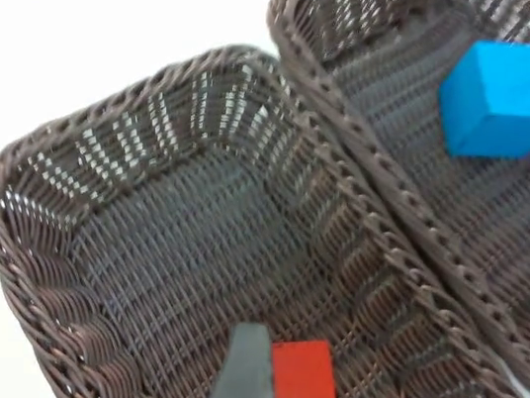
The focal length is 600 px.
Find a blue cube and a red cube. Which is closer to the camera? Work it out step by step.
Blue cube: at (488, 100), depth ≈ 34.1 cm
Red cube: at (305, 383), depth ≈ 28.9 cm
Compare the depths: 28.9 < 34.1
Closer: red cube
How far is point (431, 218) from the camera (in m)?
0.317
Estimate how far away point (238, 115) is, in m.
0.374
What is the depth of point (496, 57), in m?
0.352
